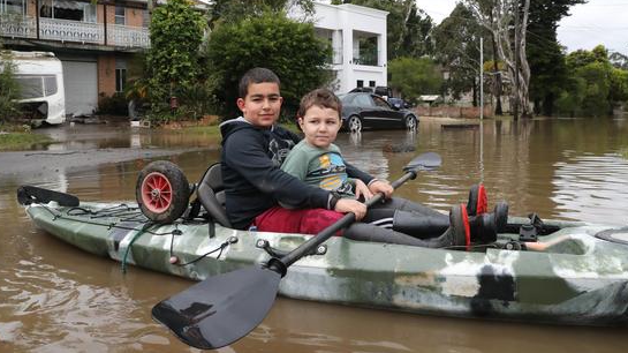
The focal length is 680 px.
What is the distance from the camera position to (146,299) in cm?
412

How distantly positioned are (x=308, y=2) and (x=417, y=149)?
16547mm

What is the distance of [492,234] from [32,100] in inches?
766

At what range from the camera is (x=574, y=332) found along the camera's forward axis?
3.44 metres

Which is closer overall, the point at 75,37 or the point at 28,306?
the point at 28,306

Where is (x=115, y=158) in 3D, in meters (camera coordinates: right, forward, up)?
(-3.70, 12.55, 0.33)

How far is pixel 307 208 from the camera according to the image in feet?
13.2

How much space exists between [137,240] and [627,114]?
5252cm

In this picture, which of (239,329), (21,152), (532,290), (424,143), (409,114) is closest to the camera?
(239,329)

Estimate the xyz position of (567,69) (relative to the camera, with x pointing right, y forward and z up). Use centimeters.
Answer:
(1590, 4265, 669)

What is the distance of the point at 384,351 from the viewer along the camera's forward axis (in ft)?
10.7

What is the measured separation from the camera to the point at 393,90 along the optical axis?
4127 centimetres

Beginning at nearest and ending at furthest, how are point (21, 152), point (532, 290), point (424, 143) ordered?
point (532, 290) → point (21, 152) → point (424, 143)

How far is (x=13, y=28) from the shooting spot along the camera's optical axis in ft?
75.3

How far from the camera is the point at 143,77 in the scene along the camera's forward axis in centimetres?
2299

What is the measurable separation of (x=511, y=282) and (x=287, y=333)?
1.17 metres

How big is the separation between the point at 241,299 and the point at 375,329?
0.88 meters

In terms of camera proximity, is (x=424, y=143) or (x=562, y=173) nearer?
(x=562, y=173)

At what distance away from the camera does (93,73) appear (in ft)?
87.3

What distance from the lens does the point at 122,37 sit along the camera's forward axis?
26.1 metres

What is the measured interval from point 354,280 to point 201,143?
13243 millimetres

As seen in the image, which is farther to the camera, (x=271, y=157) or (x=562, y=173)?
(x=562, y=173)

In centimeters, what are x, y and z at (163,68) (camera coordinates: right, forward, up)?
(-486, 2171, 347)
